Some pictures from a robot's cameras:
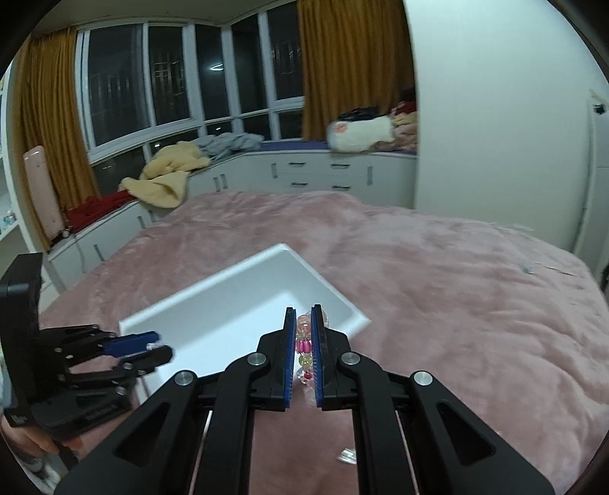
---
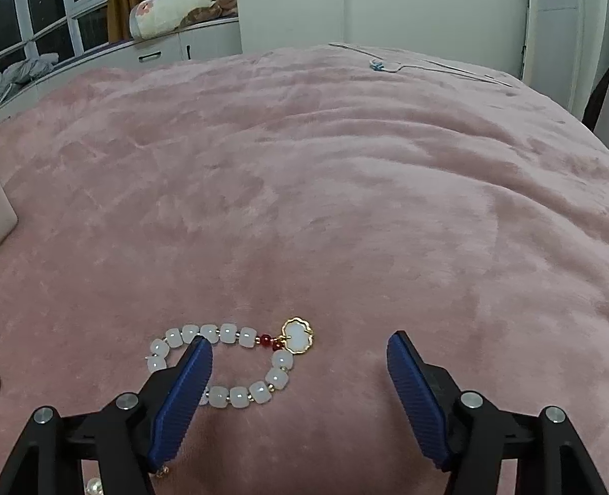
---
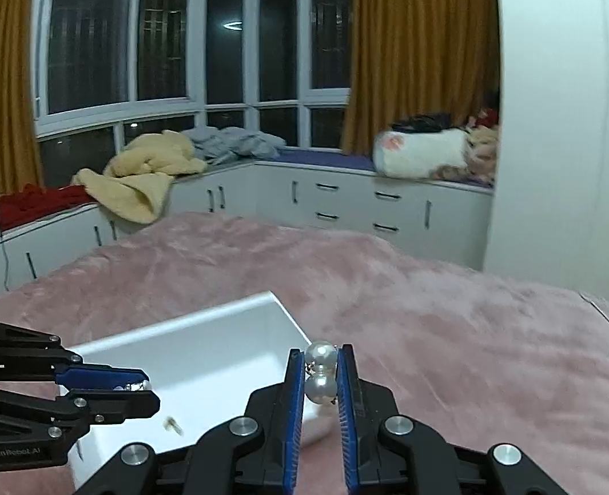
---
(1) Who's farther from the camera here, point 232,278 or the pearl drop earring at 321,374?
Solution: point 232,278
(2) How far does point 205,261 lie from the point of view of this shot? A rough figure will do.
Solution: approximately 3 ft
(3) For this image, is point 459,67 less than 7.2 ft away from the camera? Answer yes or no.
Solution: yes
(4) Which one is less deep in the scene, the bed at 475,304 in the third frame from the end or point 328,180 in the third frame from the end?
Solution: the bed at 475,304 in the third frame from the end
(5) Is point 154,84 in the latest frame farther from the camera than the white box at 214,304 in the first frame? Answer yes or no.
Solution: yes
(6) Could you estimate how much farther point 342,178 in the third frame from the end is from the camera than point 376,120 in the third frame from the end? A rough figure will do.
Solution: approximately 1 ft
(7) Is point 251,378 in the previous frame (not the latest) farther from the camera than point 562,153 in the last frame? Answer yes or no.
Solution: no
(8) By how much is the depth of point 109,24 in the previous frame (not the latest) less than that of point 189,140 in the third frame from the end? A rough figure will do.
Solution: 2 ft
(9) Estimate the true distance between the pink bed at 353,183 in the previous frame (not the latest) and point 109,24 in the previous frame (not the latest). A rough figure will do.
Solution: approximately 7 ft
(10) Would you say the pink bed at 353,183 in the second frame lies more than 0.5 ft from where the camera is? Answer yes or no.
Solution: yes
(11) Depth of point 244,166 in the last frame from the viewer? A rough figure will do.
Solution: approximately 7 ft
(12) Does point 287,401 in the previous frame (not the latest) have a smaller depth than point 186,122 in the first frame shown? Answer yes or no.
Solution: yes
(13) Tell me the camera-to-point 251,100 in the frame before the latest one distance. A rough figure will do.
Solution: approximately 1 ft
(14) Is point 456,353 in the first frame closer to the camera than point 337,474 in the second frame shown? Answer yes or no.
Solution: no
